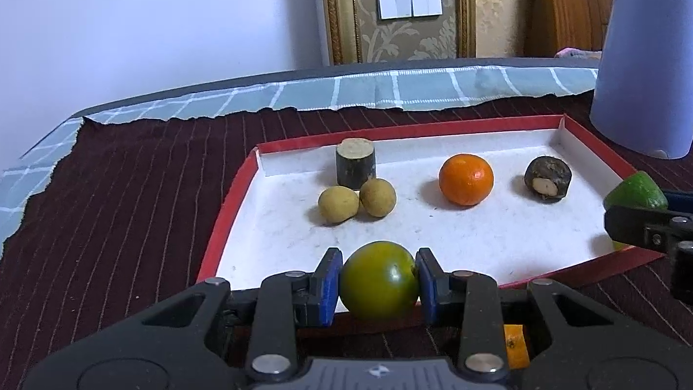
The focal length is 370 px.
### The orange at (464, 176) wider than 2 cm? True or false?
True

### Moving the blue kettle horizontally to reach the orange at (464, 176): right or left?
Left

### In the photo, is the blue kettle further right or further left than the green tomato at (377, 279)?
Right

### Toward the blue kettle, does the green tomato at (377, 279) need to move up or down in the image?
Up

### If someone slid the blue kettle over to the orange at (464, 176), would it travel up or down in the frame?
Down

